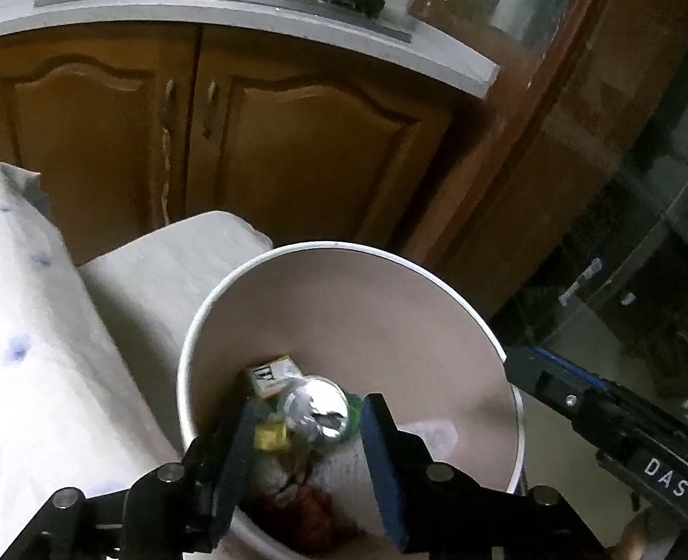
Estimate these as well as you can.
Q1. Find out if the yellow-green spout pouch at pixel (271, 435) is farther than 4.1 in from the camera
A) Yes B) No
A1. A)

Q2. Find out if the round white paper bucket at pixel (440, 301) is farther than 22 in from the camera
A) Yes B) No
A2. B)

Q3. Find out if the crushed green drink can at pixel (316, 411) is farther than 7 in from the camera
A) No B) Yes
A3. B)

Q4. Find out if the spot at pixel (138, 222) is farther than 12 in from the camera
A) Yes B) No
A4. A)

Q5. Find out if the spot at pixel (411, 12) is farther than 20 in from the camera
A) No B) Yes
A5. B)

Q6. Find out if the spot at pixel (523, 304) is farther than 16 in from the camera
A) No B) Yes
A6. B)

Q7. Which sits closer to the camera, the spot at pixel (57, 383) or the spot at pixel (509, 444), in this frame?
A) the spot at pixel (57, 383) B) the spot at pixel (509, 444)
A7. A)

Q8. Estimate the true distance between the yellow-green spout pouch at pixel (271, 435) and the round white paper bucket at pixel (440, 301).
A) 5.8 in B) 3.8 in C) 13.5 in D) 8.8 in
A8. A)

